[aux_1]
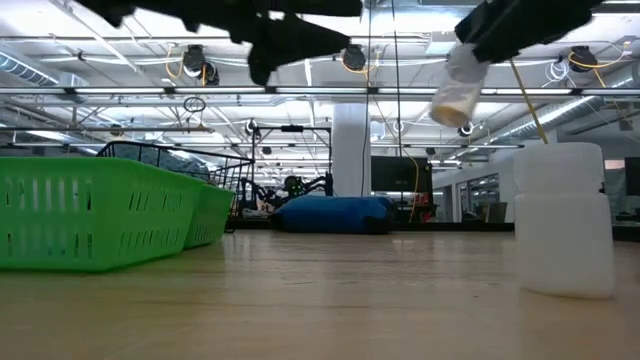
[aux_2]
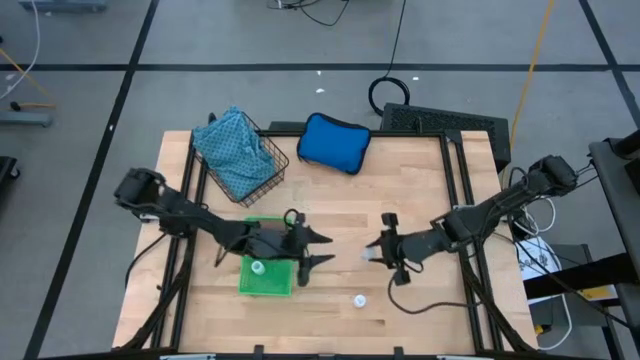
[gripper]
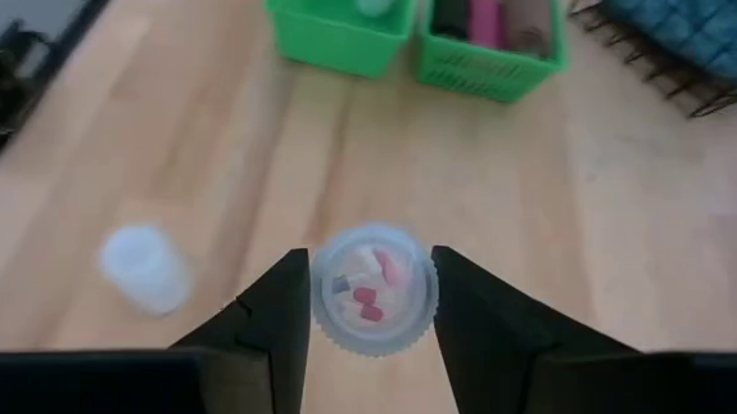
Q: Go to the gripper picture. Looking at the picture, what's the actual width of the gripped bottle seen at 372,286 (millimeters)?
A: 27 millimeters
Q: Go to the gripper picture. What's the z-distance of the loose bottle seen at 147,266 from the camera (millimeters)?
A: 194 millimeters
